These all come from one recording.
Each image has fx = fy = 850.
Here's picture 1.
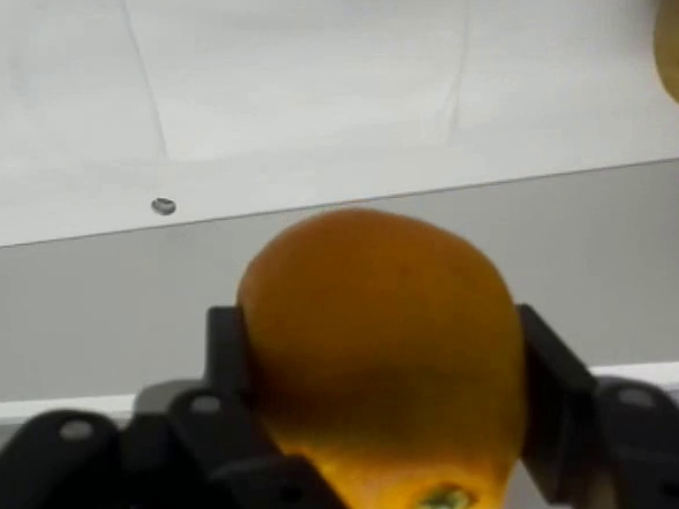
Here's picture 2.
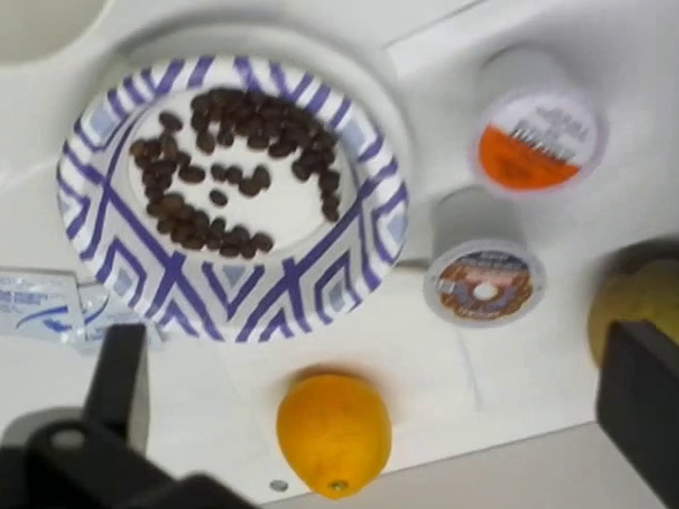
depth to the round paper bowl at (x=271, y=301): 16.1 in
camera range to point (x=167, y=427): 20.3 in
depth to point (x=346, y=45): 13.7 in
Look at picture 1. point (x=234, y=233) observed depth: 17.0 in
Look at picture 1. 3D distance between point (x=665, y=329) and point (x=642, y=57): 4.6 in
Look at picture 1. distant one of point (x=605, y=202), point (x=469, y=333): Point (x=605, y=202)
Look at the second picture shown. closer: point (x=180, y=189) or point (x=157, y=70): Point (x=157, y=70)
